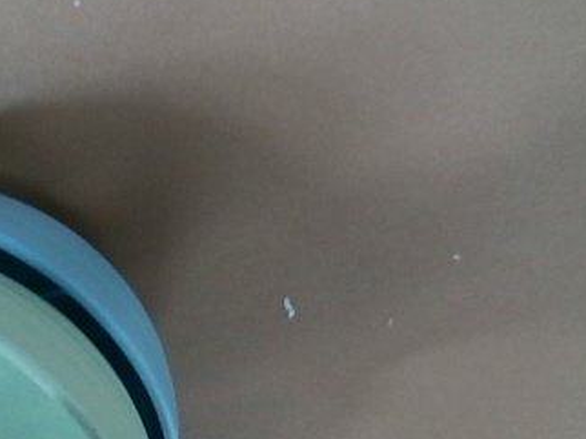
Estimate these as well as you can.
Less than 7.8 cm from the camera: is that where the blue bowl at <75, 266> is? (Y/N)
N

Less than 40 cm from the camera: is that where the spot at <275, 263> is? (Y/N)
Y

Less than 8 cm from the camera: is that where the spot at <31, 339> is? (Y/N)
N

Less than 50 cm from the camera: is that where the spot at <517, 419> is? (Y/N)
Y

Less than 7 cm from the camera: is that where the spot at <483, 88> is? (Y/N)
N

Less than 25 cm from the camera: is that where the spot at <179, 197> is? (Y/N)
Y

